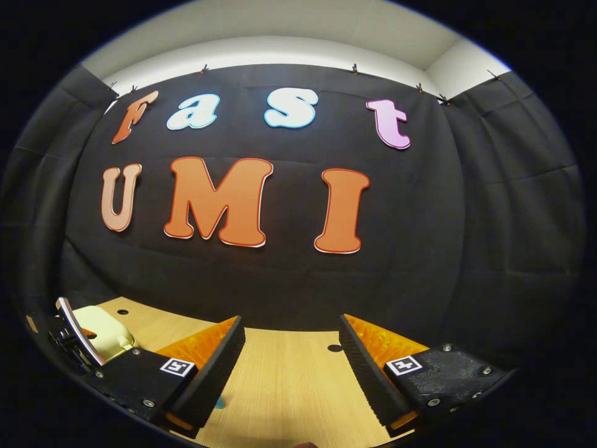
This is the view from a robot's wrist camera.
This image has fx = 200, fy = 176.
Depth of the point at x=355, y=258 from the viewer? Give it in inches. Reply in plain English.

The point at x=355, y=258 is at a depth of 24.8 in.

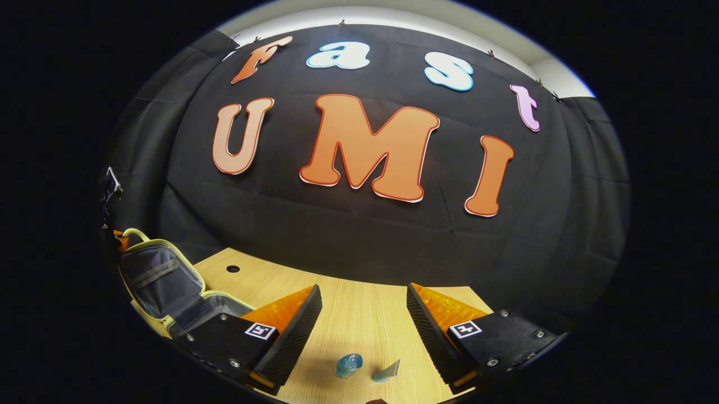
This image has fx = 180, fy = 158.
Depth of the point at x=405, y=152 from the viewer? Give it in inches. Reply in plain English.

The point at x=405, y=152 is at a depth of 18.2 in.

